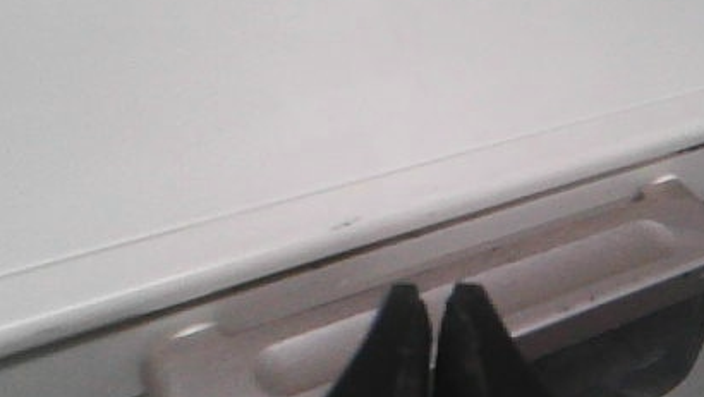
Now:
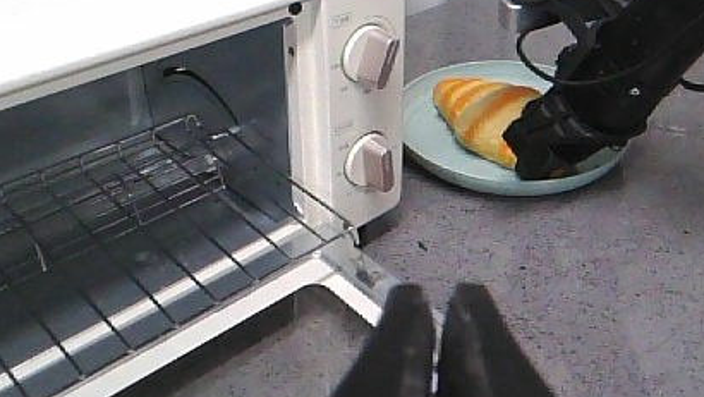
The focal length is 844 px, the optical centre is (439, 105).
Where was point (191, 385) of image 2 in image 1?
out of view
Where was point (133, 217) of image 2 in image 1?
hidden
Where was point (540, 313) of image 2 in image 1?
out of view
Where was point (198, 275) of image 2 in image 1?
out of view
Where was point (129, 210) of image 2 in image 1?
hidden
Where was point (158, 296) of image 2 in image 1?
out of view
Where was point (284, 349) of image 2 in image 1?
out of view
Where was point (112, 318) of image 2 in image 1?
out of view
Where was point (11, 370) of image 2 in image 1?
out of view
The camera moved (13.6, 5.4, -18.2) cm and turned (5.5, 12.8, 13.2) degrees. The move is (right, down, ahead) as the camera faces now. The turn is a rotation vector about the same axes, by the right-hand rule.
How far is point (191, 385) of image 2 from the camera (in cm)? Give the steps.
In image 1: out of view, so can't triangulate
Estimated depth ≈ 46.5 cm
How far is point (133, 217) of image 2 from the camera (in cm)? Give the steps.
In image 1: hidden, so can't triangulate
Estimated depth ≈ 53.4 cm
